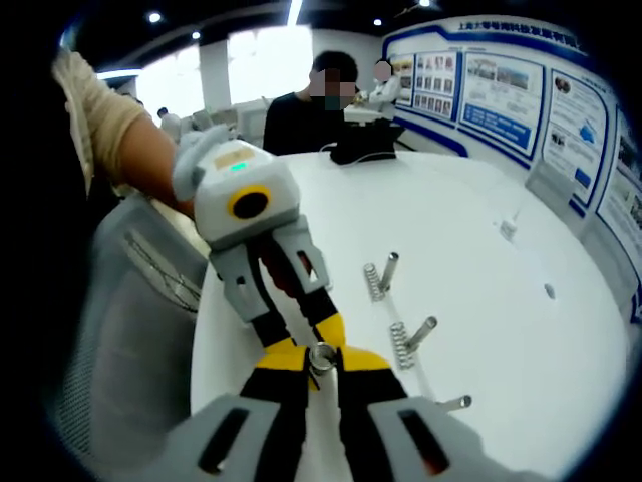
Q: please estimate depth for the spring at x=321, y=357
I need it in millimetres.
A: Its depth is about 121 millimetres.
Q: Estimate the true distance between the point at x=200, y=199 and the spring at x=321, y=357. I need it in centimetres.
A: I'd say 12.1 centimetres.
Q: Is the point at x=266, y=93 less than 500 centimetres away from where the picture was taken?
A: yes
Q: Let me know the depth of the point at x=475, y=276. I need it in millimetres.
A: 269 millimetres from the camera.
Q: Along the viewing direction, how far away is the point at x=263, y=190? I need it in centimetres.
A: 11.8 centimetres from the camera.
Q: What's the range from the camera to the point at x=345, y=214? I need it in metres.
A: I'd estimate 0.387 metres.
